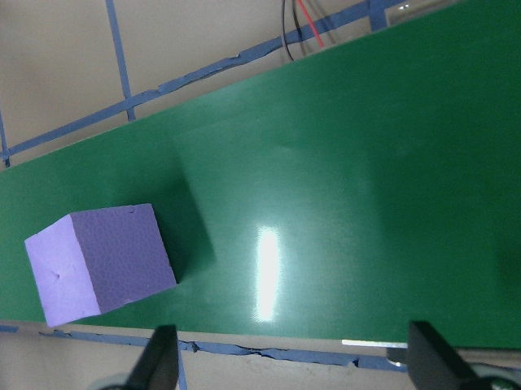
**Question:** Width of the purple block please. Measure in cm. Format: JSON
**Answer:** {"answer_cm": 5.9}

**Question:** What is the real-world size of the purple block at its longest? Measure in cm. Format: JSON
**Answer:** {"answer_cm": 8.8}

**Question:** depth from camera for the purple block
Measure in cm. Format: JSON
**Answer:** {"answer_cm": 22.1}

